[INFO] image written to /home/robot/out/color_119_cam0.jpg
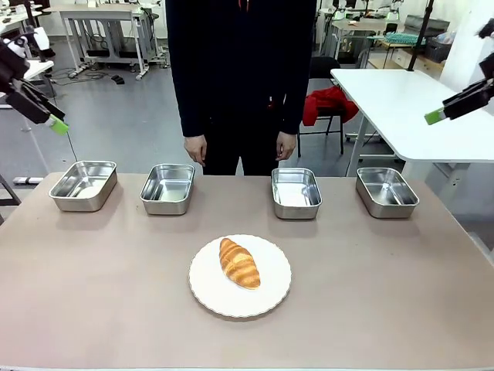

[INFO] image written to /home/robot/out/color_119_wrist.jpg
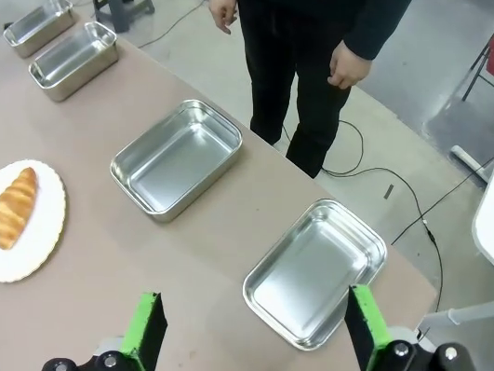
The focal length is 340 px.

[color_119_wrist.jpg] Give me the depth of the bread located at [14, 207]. About 45.6 cm
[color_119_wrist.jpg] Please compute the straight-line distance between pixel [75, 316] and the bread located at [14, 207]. About 20.5 cm
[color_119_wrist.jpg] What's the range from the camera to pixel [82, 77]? About 59.4 cm
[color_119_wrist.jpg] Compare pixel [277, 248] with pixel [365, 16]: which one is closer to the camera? Pixel [277, 248]
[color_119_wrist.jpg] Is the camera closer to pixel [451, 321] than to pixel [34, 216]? No
